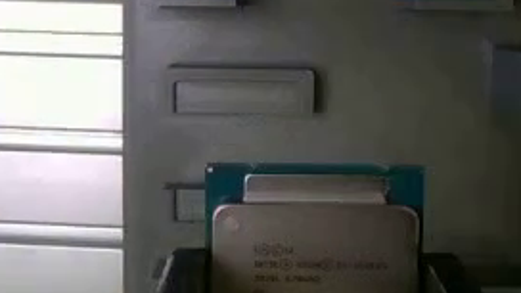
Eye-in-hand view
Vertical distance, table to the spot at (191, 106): 1.6 cm
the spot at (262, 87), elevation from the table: 1.5 cm
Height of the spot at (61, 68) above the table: 0.0 cm
